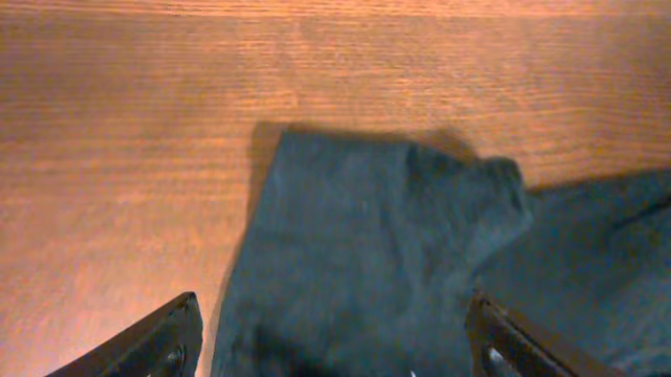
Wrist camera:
right of the claw: the dark fabric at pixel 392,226? yes
How far back from the lens is the dark fabric? In centimeters, please. No need to be exact. approximately 21 centimetres
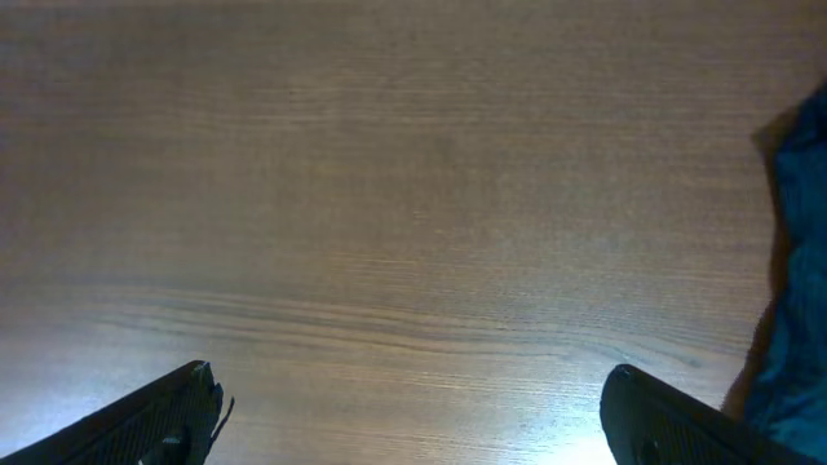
right of the claw: the navy garment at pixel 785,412? yes
How far back from the lens is the navy garment? In centimeters, please. No need to be exact. approximately 28 centimetres
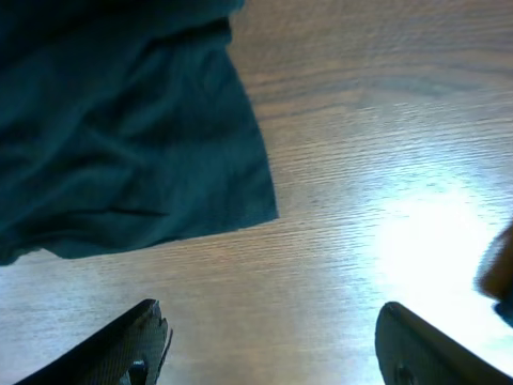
right of the claw: the dark fabric at pixel 97,151? no
How far back from the lens is the dark fabric at pixel 97,151? In centimeters, please. No need to be exact. approximately 20 centimetres
